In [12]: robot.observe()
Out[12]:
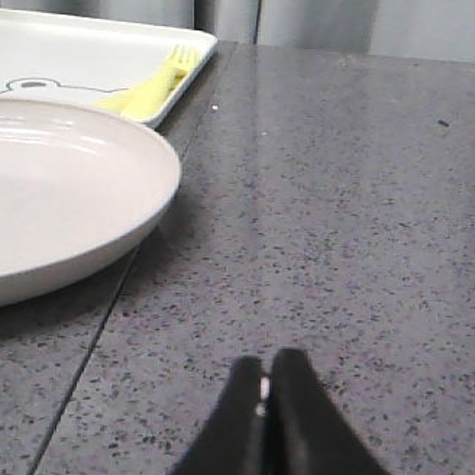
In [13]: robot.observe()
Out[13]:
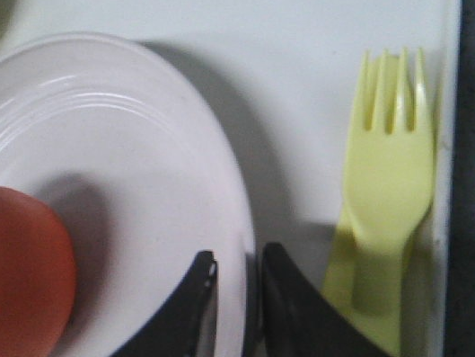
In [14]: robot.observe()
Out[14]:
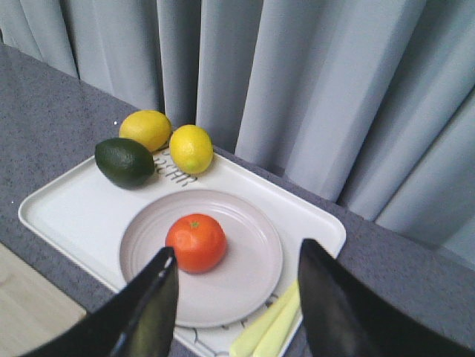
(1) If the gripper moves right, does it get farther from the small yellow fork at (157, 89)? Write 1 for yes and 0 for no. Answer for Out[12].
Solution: 1
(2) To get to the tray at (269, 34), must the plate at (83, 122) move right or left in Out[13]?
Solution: right
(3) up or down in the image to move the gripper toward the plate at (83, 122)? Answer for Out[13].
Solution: up
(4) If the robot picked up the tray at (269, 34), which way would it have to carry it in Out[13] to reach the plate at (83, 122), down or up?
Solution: down
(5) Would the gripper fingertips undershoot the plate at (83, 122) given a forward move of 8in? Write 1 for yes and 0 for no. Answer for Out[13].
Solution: 0
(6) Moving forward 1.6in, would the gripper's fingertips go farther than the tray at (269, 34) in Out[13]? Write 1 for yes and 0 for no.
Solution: 0
